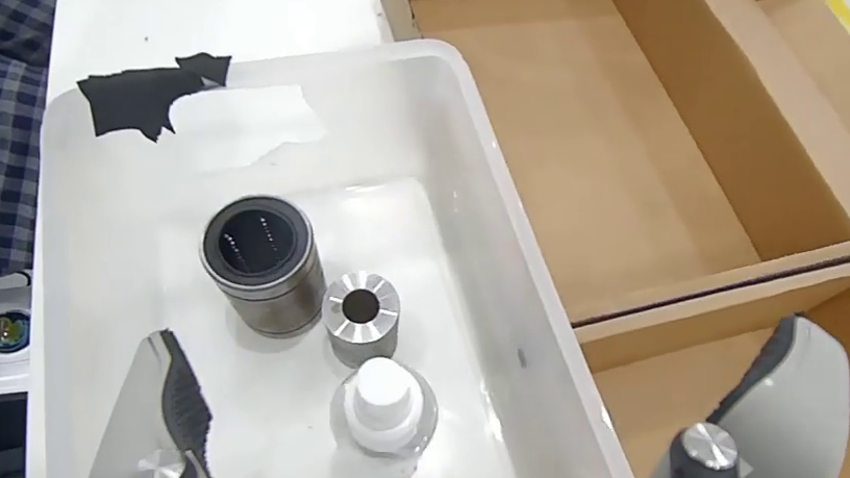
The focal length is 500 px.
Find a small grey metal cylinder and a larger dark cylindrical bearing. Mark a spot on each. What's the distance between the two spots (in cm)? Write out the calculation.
Small grey metal cylinder: pixel (359, 301), depth ≈ 24.4 cm
Larger dark cylindrical bearing: pixel (257, 248), depth ≈ 26.0 cm
Offset in the image plane ≈ 6.3 cm
Depth offset = 26.0 - 24.4 = 1.6 cm
Total distance = √(offset in the image plane² + depth offset²) = √(6.3² + 1.6²) = 6.5 cm
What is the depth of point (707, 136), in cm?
35.7
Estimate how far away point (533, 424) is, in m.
0.242
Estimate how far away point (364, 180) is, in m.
0.324
